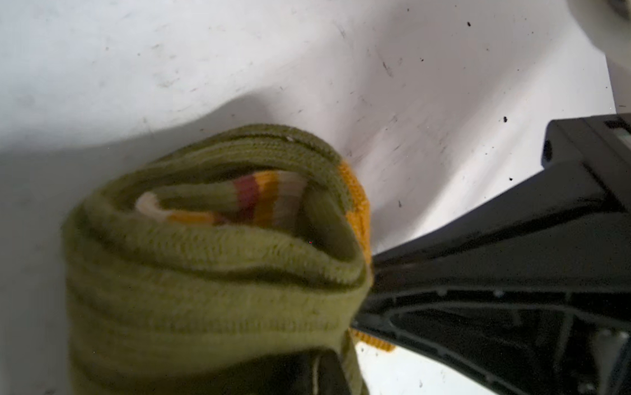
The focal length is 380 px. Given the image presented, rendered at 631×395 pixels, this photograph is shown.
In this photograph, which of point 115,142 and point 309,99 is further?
point 309,99

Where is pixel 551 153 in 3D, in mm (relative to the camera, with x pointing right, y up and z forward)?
(85, 16, 136)

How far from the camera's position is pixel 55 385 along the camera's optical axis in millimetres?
92

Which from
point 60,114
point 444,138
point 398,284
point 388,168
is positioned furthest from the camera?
point 444,138

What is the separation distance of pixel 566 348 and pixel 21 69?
14.9cm

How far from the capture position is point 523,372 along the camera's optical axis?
122 mm

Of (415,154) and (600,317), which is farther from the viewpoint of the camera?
(415,154)

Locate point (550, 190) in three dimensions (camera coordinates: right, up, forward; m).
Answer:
(0.069, 0.003, 0.111)

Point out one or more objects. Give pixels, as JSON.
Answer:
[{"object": "socks", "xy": [197, 291]}]

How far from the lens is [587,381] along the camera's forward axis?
10.7 cm

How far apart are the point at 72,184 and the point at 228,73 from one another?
4.9cm

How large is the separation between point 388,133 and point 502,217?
0.063m

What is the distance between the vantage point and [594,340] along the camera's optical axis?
0.331 ft

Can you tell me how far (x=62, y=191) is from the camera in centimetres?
8.6

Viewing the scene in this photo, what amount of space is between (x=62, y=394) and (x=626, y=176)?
0.154 meters

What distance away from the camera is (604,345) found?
0.098m

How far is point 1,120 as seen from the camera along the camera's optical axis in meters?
0.077

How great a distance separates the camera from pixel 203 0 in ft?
0.338
